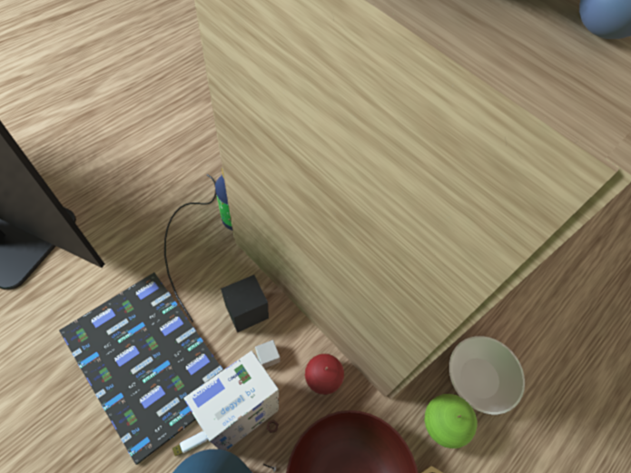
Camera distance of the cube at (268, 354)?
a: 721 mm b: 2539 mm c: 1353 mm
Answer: a
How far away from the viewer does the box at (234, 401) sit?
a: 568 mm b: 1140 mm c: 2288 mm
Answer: a
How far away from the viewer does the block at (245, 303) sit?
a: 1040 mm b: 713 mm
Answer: b
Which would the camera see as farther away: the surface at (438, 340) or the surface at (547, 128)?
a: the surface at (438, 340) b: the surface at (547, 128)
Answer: a
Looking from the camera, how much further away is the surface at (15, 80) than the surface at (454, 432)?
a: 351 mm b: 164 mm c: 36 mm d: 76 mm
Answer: a
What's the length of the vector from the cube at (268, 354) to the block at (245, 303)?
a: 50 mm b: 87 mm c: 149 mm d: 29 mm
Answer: b
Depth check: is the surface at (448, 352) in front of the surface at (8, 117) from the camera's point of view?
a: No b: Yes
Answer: b
